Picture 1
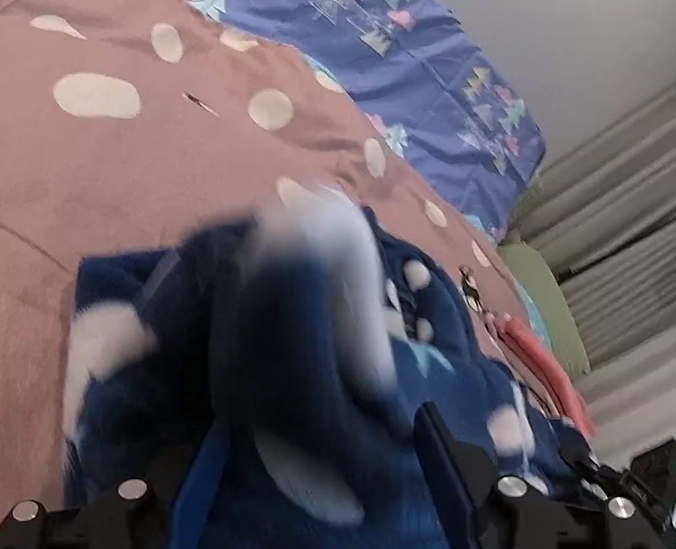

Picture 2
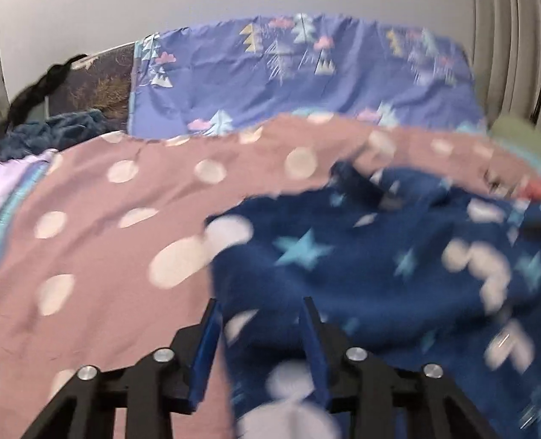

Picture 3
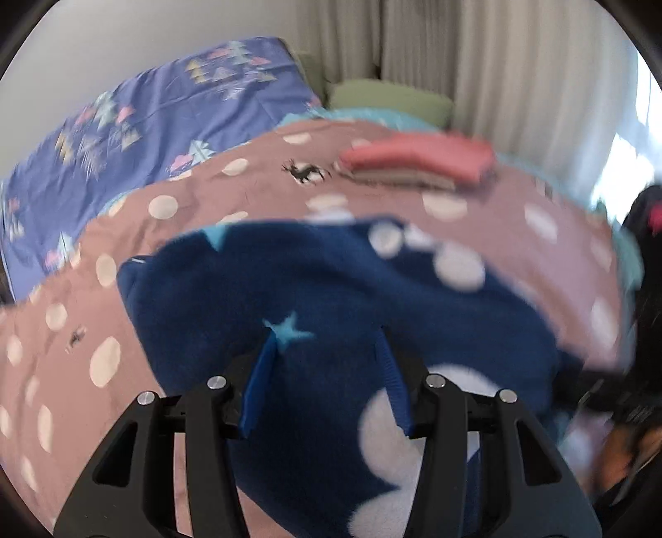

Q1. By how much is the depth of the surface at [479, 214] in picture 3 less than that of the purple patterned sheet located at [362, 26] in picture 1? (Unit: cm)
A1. 54.3 centimeters.

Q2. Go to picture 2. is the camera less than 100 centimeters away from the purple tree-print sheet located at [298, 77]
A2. Yes.

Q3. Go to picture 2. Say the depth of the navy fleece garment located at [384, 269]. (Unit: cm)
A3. Around 22.7 centimeters.

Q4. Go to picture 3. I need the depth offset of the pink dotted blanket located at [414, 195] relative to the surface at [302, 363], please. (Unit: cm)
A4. Around 26.0 centimeters.

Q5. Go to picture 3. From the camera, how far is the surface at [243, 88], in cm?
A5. Around 77.8 centimeters.

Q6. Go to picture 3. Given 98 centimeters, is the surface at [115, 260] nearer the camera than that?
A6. Yes.

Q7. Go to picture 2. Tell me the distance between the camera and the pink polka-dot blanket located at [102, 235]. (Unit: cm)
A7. Around 35.0 centimeters.

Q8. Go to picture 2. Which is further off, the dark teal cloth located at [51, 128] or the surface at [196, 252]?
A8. The dark teal cloth located at [51, 128].

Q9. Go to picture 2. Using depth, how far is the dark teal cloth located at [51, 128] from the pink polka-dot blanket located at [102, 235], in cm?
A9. Around 71.6 centimeters.

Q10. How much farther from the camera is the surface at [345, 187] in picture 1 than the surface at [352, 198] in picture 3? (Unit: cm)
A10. 18.5 centimeters.

